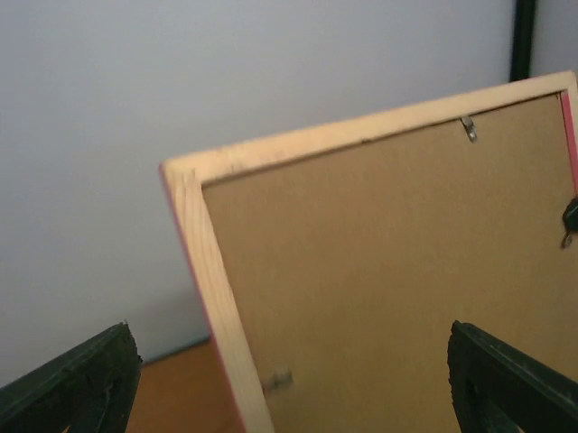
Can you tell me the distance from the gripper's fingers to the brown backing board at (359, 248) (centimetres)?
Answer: 13.2 centimetres
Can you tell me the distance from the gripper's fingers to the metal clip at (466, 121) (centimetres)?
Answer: 22.4 centimetres
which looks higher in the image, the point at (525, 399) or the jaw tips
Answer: the jaw tips
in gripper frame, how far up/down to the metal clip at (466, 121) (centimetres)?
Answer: 3.0 centimetres up
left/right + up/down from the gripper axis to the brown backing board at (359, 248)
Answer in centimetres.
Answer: 4.3 centimetres right / 3.7 centimetres down
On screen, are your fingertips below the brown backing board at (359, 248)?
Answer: yes
